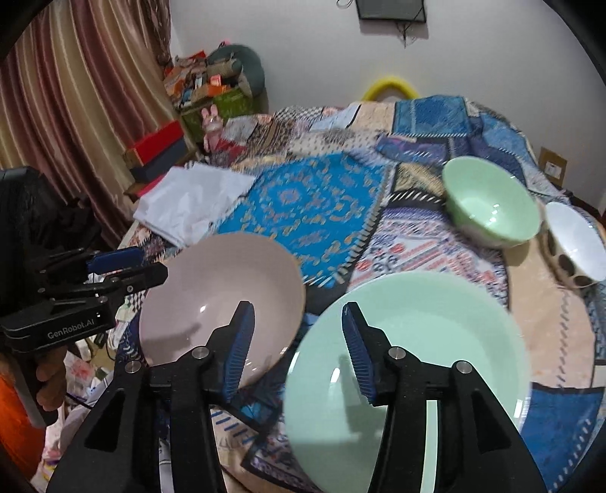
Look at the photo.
Which is nearest the camera out of the spot at pixel (325, 134) and the spot at pixel (343, 158)?
the spot at pixel (343, 158)
Between the mint green plate seen at (461, 325) and the green bowl seen at (492, 205), how far is it?
8.0 inches
What's the depth of the mint green plate seen at (461, 325) in this frame?
5.9 inches
Which has more distance from the camera: the green bowl seen at (492, 205) or the spot at pixel (416, 273)?
the green bowl seen at (492, 205)
From where this photo was taken, how far away is the spot at pixel (141, 137)?
48.4 inches
Which has the larger depth value, the spot at pixel (170, 206) or the spot at pixel (331, 173)?
the spot at pixel (170, 206)
